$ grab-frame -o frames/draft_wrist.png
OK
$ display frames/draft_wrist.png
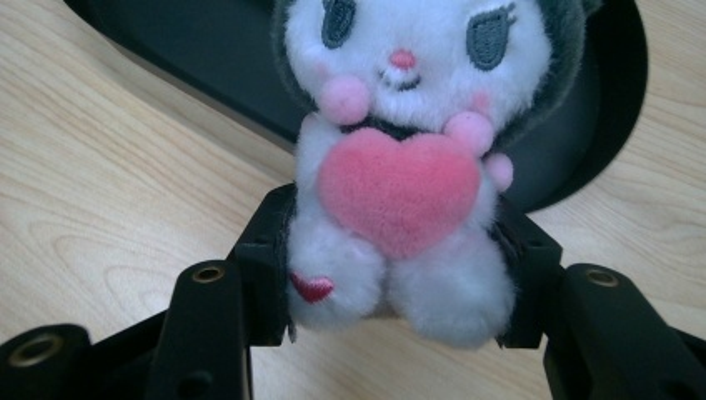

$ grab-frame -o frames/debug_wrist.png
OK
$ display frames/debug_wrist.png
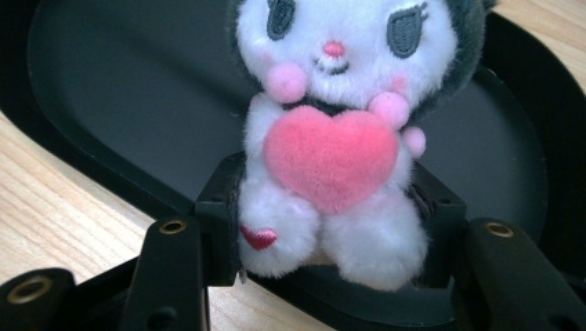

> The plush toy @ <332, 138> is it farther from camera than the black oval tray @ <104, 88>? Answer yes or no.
no
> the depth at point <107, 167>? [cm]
15.2
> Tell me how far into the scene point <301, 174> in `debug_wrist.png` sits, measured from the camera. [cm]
6.3
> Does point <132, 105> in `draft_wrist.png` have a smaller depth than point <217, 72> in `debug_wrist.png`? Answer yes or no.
no
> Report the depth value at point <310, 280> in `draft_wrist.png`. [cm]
6.9
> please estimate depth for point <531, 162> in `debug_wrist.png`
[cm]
15.2
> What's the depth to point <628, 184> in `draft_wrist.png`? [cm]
17.5
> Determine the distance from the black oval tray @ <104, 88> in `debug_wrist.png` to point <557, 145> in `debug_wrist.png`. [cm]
23.0
